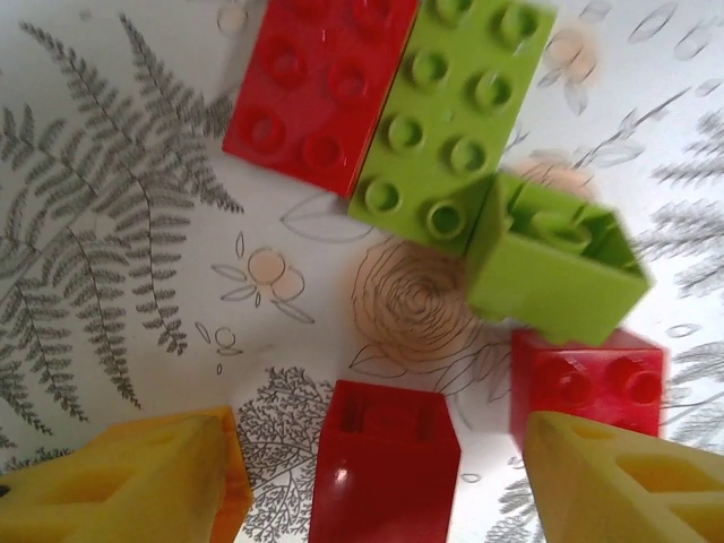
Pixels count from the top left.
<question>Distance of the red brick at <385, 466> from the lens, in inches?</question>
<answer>4</answer>
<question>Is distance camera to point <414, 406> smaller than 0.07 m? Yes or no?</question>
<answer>no</answer>
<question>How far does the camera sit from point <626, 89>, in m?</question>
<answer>0.11</answer>
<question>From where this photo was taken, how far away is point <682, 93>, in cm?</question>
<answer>11</answer>
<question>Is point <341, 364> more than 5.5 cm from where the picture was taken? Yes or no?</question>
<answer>yes</answer>
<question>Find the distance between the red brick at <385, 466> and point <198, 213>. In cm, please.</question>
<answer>8</answer>
